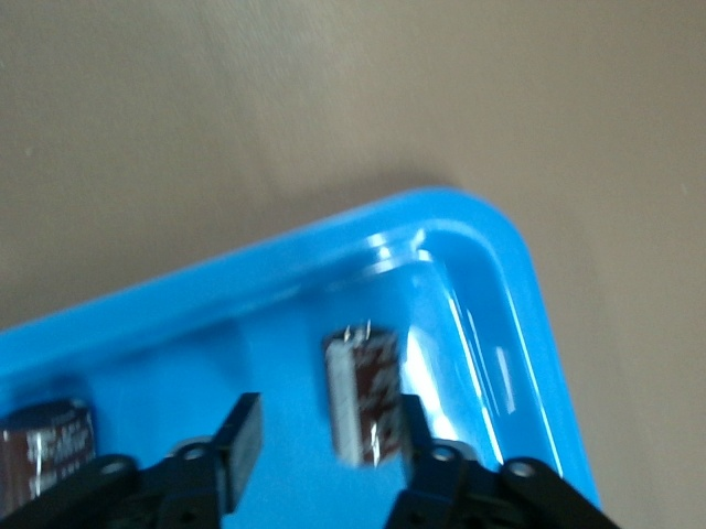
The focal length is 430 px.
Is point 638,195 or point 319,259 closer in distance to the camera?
point 319,259

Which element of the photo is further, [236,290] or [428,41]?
[428,41]

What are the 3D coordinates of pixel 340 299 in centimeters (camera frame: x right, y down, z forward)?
(-0.7, 1.2, 17.2)

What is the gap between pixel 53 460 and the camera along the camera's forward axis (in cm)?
14.8

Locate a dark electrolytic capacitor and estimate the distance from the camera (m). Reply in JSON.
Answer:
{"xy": [365, 397], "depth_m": 0.145}

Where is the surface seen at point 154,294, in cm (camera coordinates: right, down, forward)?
(-6.5, 0.8, 13.7)

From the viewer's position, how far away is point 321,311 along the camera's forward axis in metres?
0.17

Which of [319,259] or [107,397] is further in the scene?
[107,397]

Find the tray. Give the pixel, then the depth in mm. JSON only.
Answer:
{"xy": [484, 231], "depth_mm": 146}

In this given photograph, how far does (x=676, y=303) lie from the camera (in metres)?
0.19

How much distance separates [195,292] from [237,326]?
36 millimetres

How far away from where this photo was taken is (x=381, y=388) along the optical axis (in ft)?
0.48

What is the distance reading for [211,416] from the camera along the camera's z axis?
173 millimetres

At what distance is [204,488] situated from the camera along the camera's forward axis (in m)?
0.09

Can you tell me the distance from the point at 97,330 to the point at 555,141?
187mm

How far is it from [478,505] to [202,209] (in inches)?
5.45

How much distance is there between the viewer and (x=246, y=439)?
5.66 inches

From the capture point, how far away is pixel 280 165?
170 mm

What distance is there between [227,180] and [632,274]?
17.8 cm
